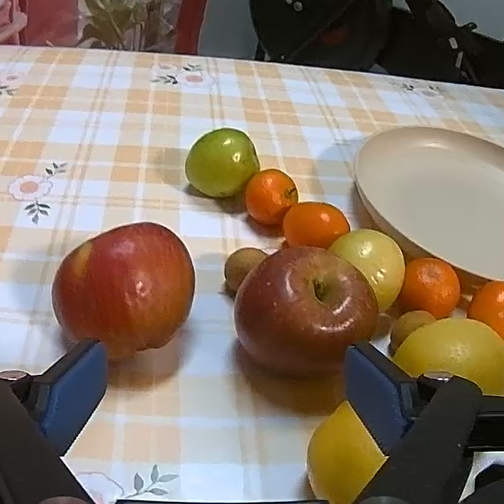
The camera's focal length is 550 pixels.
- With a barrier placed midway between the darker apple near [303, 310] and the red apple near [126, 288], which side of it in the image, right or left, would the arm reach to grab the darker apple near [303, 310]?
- Right.
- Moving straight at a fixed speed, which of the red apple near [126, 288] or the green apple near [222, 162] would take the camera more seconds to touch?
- The green apple.
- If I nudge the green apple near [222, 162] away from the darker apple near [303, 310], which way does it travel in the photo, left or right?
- Left.
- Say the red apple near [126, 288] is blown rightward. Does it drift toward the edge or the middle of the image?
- The middle.
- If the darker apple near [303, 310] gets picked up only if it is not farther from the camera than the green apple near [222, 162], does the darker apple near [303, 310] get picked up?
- Yes.
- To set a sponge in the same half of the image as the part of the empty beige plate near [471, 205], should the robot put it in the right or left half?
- Right.
